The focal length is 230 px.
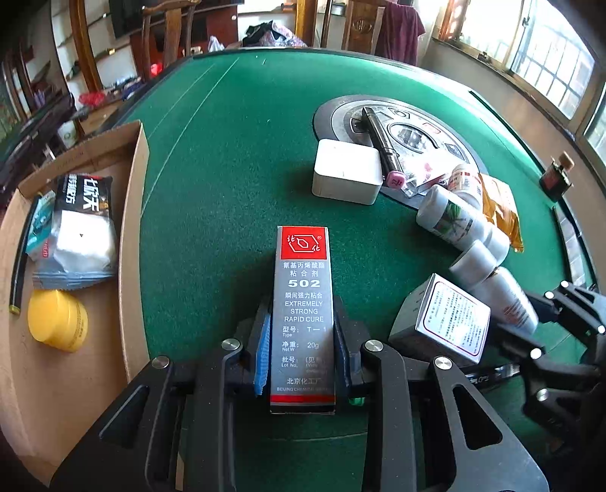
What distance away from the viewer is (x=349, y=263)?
0.469ft

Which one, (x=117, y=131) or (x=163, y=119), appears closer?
(x=117, y=131)

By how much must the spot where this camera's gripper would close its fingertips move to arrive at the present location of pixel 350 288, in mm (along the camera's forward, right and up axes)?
(4, 30, 10)

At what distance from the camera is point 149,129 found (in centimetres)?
21.8

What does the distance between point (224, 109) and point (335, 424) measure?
0.32 meters

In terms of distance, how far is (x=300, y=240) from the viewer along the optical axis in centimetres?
11.7

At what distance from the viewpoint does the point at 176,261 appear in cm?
13.6

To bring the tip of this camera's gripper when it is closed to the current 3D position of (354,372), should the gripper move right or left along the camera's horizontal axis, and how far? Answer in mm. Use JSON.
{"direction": "right", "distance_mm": 19}

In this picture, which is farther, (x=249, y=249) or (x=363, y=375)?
(x=249, y=249)

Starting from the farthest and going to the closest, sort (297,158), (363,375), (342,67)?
1. (342,67)
2. (297,158)
3. (363,375)

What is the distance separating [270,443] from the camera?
88 mm

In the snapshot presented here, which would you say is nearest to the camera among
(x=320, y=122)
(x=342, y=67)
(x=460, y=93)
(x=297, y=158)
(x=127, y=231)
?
(x=127, y=231)

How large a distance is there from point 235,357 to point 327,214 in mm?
114

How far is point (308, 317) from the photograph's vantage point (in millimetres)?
96

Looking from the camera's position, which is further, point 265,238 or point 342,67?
point 342,67

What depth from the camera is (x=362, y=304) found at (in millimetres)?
129

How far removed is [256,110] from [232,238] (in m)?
0.18

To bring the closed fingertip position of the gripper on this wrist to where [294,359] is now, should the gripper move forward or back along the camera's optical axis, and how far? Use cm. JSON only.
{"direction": "back", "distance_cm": 4.5}

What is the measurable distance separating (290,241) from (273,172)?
0.09 metres

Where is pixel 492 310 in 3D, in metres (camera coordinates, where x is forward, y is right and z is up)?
(0.106, 0.121, -0.040)

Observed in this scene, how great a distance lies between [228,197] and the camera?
16.4cm

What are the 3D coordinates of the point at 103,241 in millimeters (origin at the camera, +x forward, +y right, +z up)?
(106, -121, 3)

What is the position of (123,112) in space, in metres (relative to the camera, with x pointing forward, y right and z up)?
(0.247, -0.285, 0.216)

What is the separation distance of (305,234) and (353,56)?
0.57 metres

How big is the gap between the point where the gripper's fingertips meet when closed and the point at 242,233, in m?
0.06

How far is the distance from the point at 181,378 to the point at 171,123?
277 millimetres

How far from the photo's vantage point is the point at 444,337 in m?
0.09
